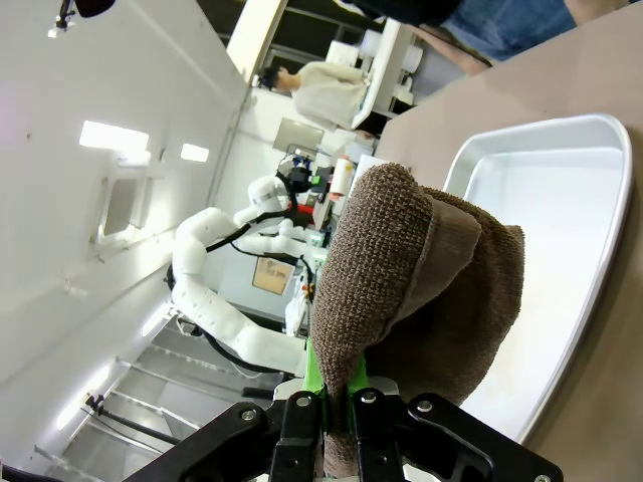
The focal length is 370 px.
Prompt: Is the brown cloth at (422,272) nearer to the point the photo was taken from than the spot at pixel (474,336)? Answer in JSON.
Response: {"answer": true}

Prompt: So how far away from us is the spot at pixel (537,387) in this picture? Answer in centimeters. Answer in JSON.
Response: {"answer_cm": 25.0}

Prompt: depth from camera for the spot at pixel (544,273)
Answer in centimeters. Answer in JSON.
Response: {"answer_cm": 29.0}

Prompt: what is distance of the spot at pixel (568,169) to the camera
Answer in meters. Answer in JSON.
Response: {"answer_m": 0.275}

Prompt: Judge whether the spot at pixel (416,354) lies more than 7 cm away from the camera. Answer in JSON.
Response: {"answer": true}

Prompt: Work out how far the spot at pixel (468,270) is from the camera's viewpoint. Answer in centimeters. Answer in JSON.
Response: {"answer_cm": 13.0}

